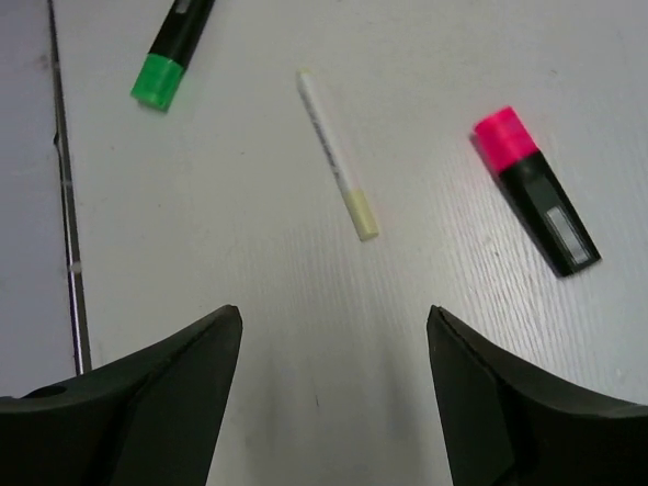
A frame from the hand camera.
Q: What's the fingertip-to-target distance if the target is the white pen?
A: 163 millimetres
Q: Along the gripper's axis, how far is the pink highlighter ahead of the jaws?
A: 118 millimetres
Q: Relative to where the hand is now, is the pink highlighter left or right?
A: Right
